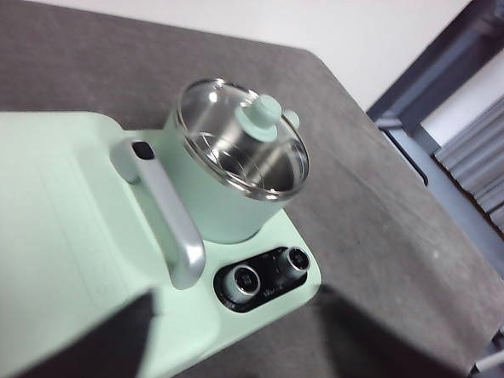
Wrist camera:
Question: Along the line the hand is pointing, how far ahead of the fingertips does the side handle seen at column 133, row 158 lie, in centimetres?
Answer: 22.0 centimetres

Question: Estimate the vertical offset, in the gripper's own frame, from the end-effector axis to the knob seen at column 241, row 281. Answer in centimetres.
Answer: down: 12.8 centimetres

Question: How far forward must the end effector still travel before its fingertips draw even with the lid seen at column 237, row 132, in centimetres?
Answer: 29.5 centimetres

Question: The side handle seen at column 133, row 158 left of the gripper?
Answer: yes

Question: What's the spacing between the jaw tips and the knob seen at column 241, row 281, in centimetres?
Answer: 25.4 centimetres

